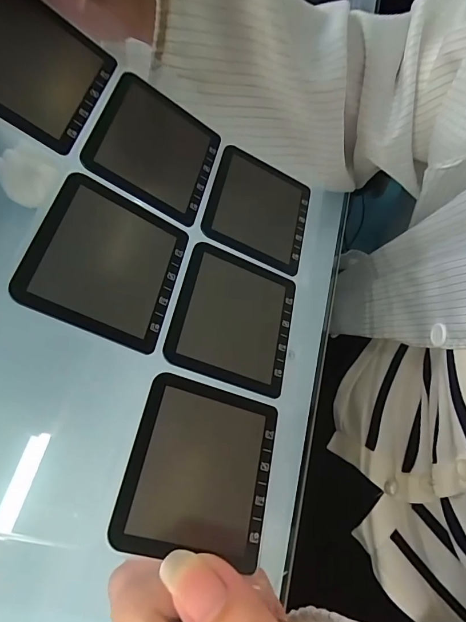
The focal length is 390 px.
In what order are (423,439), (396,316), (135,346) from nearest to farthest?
(135,346) → (423,439) → (396,316)

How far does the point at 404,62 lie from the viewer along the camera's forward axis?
10.62 inches

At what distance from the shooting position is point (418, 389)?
332 mm

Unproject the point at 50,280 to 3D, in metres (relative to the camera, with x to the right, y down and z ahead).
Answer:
(-0.070, -0.012, 0.150)

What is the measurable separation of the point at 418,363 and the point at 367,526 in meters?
0.147

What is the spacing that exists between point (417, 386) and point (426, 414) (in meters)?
0.026

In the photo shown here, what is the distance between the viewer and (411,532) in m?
0.303

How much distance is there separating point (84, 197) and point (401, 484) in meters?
0.308

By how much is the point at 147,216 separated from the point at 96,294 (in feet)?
0.122

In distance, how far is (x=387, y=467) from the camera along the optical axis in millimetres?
320

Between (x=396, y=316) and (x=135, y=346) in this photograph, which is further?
(x=396, y=316)

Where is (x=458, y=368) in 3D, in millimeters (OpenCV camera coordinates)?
(156, 40, 269)

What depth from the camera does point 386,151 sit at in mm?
286

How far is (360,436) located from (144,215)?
0.286 m

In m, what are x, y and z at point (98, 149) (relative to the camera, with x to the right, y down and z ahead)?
(-0.068, -0.082, 0.198)

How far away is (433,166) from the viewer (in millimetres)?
278

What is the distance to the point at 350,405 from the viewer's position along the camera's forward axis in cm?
37.1

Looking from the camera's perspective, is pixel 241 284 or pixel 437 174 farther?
pixel 437 174

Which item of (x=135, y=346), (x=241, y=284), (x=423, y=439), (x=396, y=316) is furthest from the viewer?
(x=396, y=316)

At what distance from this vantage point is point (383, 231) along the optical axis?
3.058ft

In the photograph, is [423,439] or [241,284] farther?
[423,439]

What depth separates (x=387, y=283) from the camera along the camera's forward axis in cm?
35.0

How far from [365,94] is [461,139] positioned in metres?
0.072
